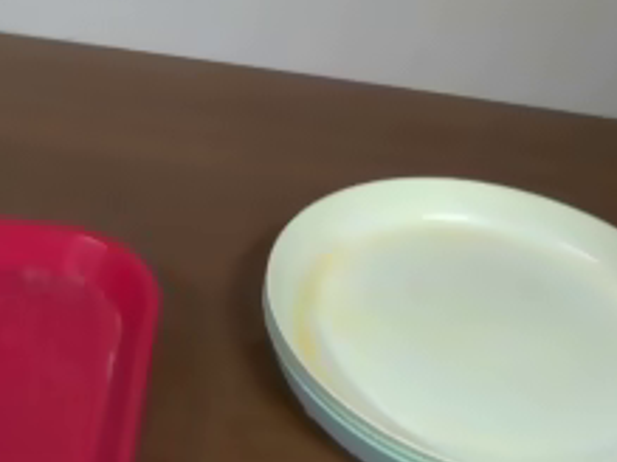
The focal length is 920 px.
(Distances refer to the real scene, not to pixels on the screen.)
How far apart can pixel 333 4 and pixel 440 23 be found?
0.07 m

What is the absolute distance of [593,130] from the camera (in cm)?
62.5

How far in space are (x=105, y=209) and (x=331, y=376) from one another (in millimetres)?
156

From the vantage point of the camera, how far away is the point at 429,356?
38.2cm

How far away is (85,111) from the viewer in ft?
1.75

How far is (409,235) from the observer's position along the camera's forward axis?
44.3 centimetres

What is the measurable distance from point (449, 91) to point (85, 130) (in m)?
0.26

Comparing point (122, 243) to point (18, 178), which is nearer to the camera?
point (122, 243)

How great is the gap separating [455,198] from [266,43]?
22.3cm

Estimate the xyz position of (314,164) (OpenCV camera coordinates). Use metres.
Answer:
(0.002, -0.038, 0.521)

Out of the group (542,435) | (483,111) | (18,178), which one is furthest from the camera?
(483,111)

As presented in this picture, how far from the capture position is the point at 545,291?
42.9cm

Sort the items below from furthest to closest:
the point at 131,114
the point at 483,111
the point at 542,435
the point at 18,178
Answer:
the point at 483,111
the point at 131,114
the point at 18,178
the point at 542,435

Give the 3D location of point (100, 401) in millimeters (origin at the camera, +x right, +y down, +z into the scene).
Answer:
(-77, 63, 337)

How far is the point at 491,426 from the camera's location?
35.3 cm

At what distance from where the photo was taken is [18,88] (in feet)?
1.79

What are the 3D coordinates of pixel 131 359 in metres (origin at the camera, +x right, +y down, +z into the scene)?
(-0.069, 0.049, 0.352)

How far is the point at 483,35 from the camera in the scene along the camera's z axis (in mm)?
617

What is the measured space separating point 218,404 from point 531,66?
37.9cm

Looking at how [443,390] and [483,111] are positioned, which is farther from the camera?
[483,111]

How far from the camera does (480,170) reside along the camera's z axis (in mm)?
550

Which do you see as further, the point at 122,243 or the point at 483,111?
the point at 483,111

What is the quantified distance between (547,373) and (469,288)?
0.06 m
